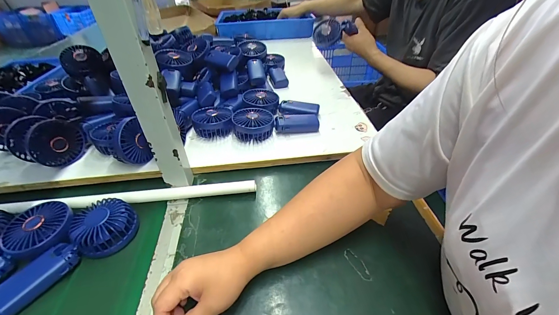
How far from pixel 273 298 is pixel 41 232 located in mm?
352

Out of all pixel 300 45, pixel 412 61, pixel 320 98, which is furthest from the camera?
pixel 300 45

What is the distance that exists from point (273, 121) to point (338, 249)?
0.284 m

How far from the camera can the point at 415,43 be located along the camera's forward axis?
0.775 m

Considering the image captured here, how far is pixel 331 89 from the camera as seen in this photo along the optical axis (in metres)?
0.743

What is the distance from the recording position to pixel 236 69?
693mm

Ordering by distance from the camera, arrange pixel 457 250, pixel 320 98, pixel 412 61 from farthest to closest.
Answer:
1. pixel 412 61
2. pixel 320 98
3. pixel 457 250

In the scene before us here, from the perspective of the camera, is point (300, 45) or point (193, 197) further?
point (300, 45)

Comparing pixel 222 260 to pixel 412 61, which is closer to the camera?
pixel 222 260

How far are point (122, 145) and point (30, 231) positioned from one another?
0.569ft

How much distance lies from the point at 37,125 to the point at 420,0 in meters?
0.984

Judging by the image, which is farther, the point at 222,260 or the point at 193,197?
the point at 193,197

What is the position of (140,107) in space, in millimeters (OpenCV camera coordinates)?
(-190, -68, 360)

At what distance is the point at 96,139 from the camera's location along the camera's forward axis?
49.9 cm

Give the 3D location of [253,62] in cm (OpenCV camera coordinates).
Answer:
(-7.1, -26.5, 73.4)

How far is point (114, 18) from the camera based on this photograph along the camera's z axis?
0.935ft

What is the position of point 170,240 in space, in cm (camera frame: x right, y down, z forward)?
(-16.7, 12.8, 40.6)

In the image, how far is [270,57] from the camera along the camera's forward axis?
2.733 ft

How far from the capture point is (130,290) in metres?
0.434

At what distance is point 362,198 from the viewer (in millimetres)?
359

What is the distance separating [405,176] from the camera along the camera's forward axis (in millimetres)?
315

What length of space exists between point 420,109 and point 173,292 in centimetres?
33.1

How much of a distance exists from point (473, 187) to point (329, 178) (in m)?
0.169
